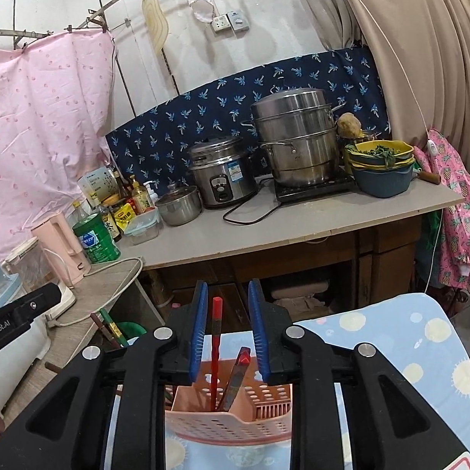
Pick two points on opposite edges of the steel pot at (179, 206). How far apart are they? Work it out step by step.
Real size ≈ 17.7 cm
Opposite edges: (157, 209), (200, 199)
Size in pixels = √((200 − 157)² + (209 − 199)²) = 44 px
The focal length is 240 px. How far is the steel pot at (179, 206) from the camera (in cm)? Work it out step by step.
Distance = focal length × real size / size in pixels = 240 × 17.7 / 44 = 96.5 cm
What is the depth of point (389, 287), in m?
0.778
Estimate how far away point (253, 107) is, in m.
0.747
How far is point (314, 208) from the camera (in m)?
0.710
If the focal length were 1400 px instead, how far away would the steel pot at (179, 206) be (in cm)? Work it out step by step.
Distance = focal length × real size / size in pixels = 1400 × 17.7 / 44 = 563.2 cm
